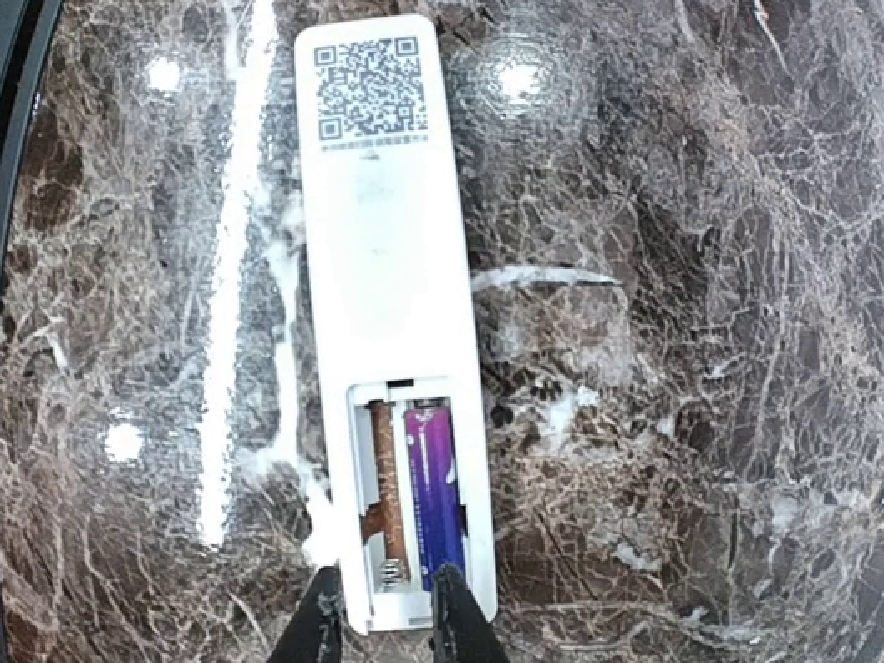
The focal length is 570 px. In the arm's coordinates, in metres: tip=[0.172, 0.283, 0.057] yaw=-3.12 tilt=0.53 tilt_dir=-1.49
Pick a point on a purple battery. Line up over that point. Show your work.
Purple battery: at (428, 430)
Spot straight below the gripper: (392, 535)
Gap right in the image: about 0.008 m
Gap up in the image: about 0.026 m
Image right, in the arm's axes = (cos(yaw), sin(yaw)) = (cos(-3.12), sin(-3.12)) = (-1.000, -0.022)
Image up, in the arm's axes = (-sin(yaw), cos(yaw)) = (0.022, -1.000)
Move = gap right * image right + gap up * image up = 0.008 * (-1.000, -0.022) + 0.026 * (0.022, -1.000) = (-0.007, -0.026) m
New position = tip + move = (0.172, 0.283) + (-0.007, -0.026) = (0.165, 0.257) m
Length of the move = sqrt((-0.007)^2 + (-0.026)^2) = 0.027 m
Lined up before the move (within 0.02 m)? 0.027 >= 0.02, so no
